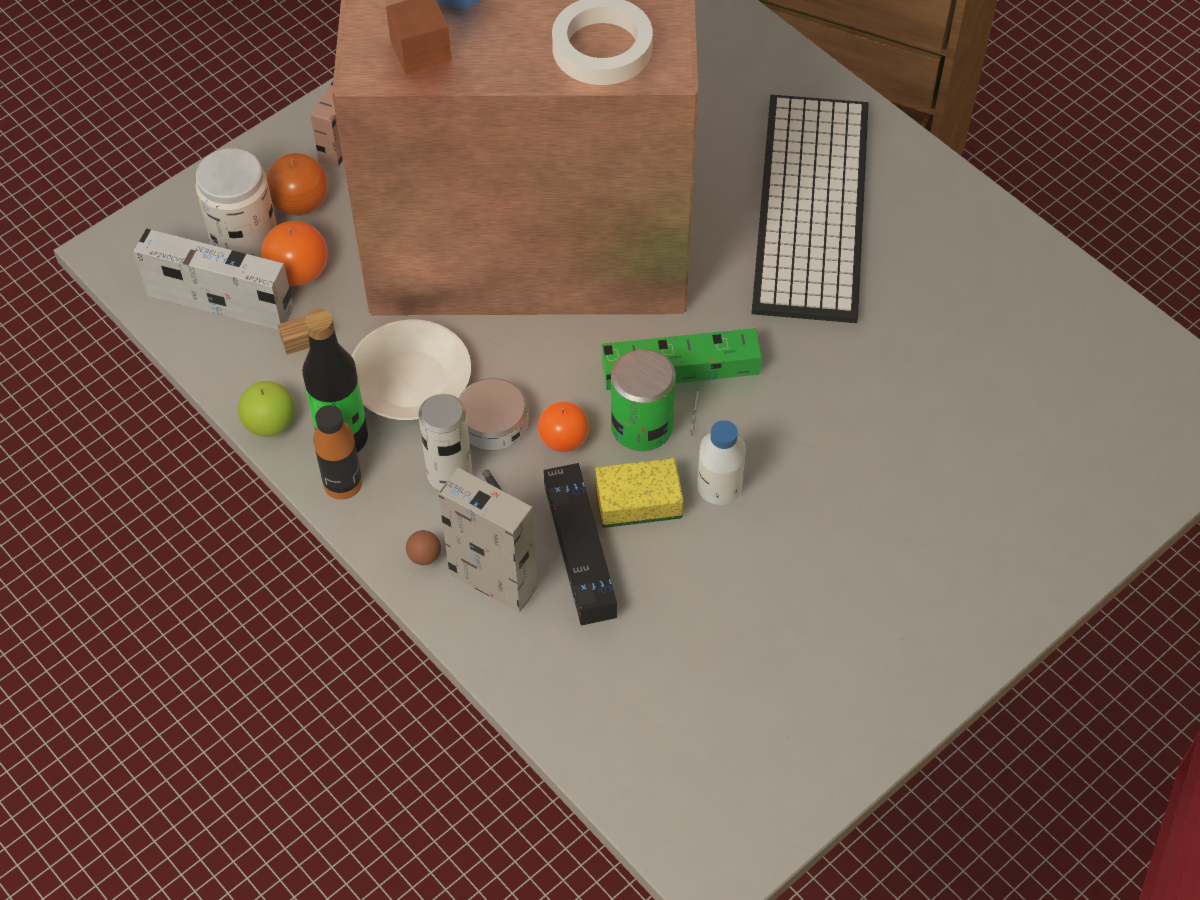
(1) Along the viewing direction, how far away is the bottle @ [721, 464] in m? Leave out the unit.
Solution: 2.22
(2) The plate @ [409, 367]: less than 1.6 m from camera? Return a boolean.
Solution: false
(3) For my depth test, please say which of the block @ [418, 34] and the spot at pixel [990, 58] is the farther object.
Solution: spot at pixel [990, 58]
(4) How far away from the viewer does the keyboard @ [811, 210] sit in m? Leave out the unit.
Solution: 2.51
